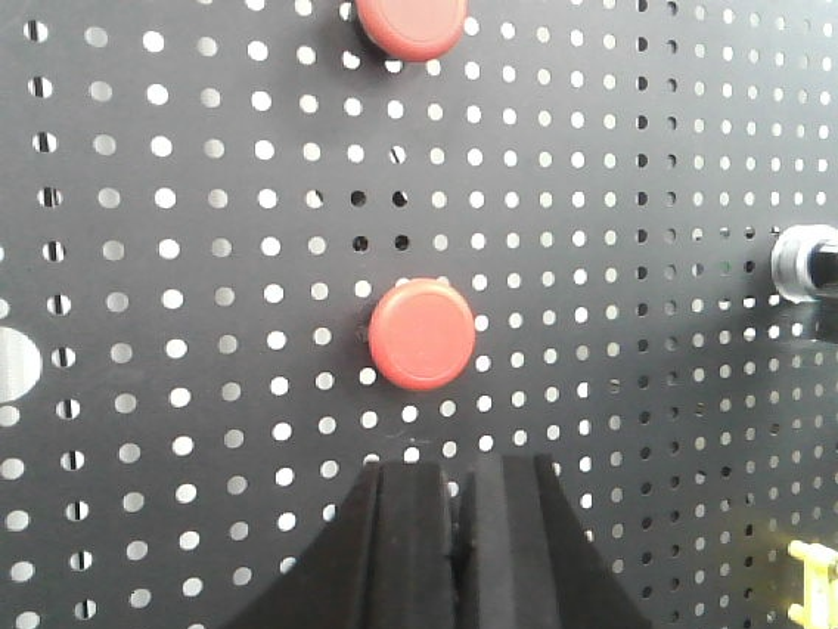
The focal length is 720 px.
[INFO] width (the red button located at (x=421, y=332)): 3.8 cm.
